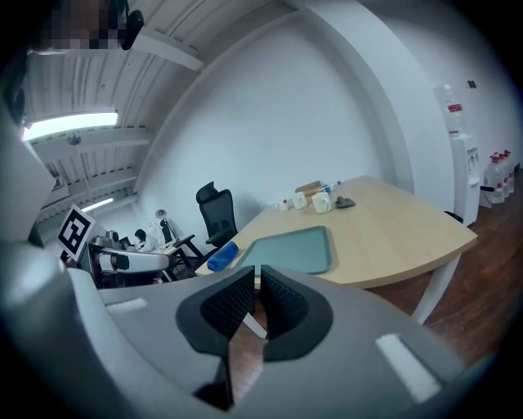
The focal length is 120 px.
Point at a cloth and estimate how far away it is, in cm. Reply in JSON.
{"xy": [222, 256], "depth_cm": 49.2}
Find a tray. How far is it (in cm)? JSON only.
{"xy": [295, 249], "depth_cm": 40.9}
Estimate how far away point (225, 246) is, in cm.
54.0
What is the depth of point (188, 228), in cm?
203.8
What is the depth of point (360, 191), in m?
0.62
